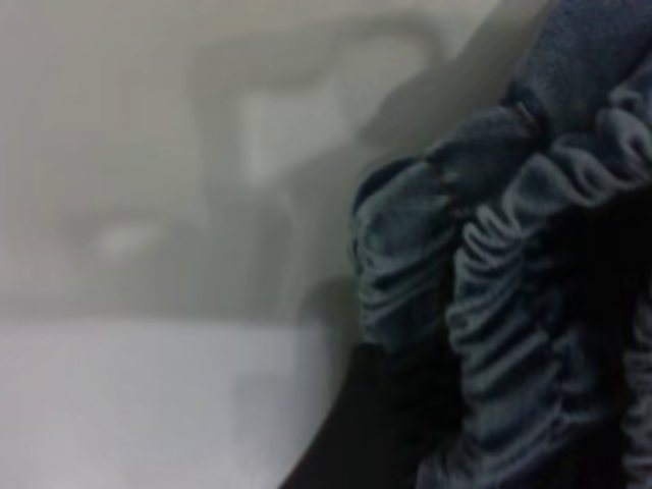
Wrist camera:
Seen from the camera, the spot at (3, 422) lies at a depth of 155 mm.
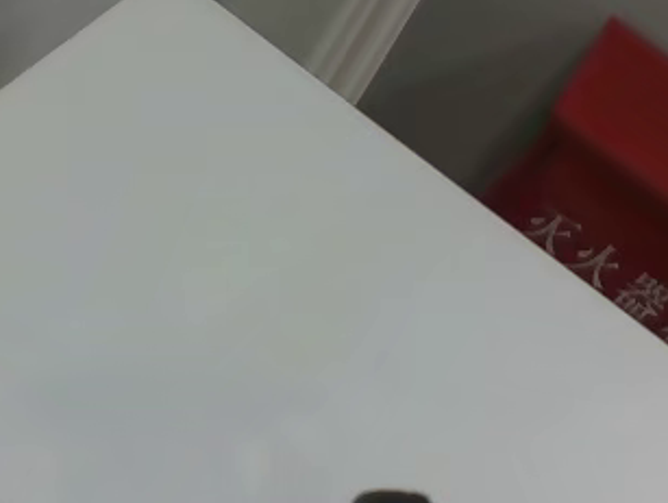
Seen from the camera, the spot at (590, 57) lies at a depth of 1559 mm.
